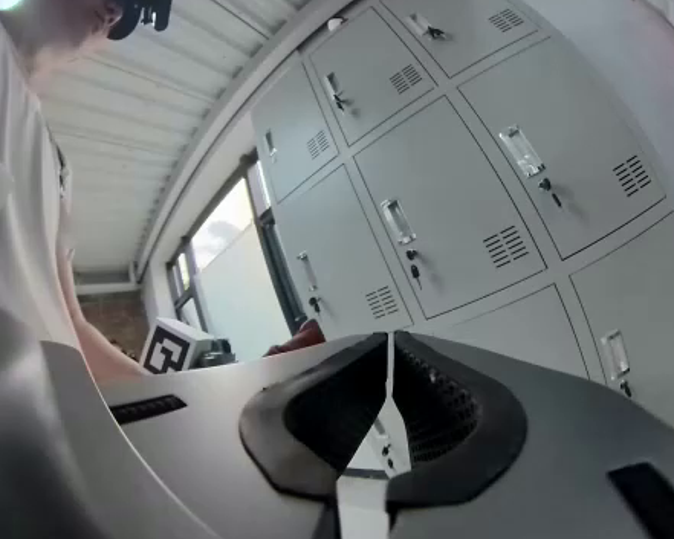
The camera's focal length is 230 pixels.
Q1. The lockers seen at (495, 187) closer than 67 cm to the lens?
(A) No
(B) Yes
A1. (B)

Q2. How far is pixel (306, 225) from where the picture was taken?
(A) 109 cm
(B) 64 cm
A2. (B)

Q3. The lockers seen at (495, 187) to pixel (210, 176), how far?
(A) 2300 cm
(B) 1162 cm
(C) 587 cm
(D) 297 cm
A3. (D)

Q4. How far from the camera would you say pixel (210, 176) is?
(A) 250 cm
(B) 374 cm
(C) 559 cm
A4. (A)

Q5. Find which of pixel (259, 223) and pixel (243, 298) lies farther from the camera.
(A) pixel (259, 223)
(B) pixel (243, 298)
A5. (B)

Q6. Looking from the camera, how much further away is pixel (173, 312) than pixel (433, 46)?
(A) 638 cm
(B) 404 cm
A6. (B)

